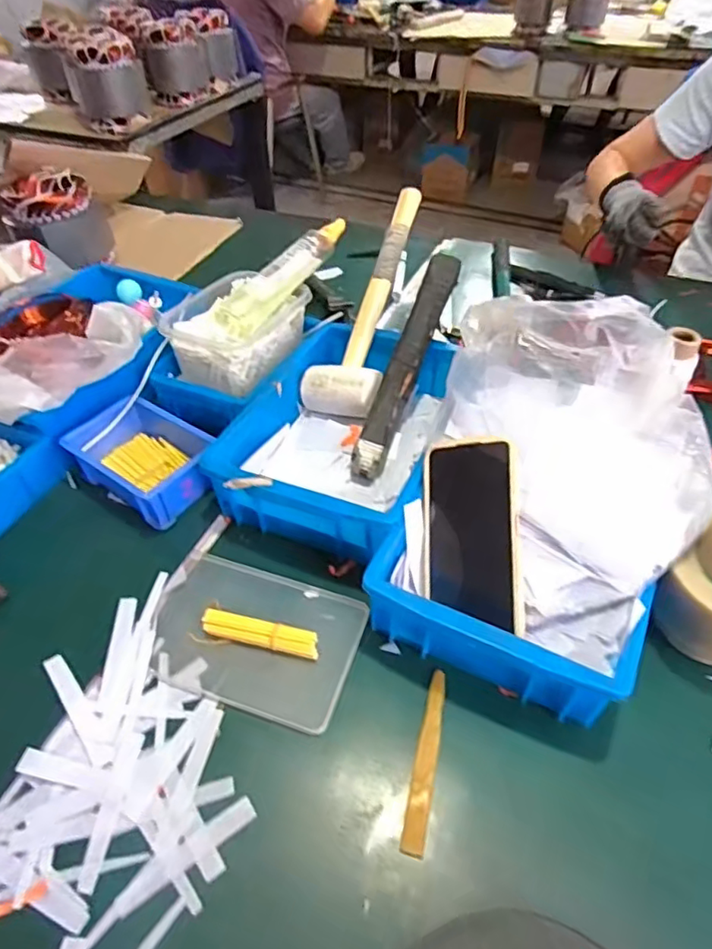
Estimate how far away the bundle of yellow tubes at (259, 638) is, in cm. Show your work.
Edges: (201, 620), (317, 647)
Physical size parallel to the image plane: about 10.1 cm
Size in pixels = sqrt((317 - 201)^2 + (647 - 620)^2) = 119 px
Focal length: about 570 px
Distance from the camera = focal length * physical size / size in pixels = 570 * 10.1 / 119 = 48.4 cm
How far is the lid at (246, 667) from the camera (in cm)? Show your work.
Edges: (160, 607), (349, 670)
Physical size parallel to the image plane: about 17.2 cm
Size in pixels = sqrt((349 - 160)^2 + (670 - 607)^2) = 199 px
Distance from the camera = focal length * physical size / size in pixels = 570 * 17.2 / 199 = 49.3 cm
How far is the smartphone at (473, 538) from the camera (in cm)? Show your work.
Edges: (465, 440), (474, 618)
Physical size parallel to the image plane: about 14.5 cm
Size in pixels = sqrt((474 - 465)^2 + (618 - 440)^2) = 178 px
Distance from the camera = focal length * physical size / size in pixels = 570 * 14.5 / 178 = 46.4 cm
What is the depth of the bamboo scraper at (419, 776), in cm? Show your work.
Edges: (441, 671), (410, 856)
Physical size parallel to the image plane: about 14.1 cm
Size in pixels = sqrt((441 - 410)^2 + (856 - 671)^2) = 188 px
Distance from the camera = focal length * physical size / size in pixels = 570 * 14.1 / 188 = 42.8 cm
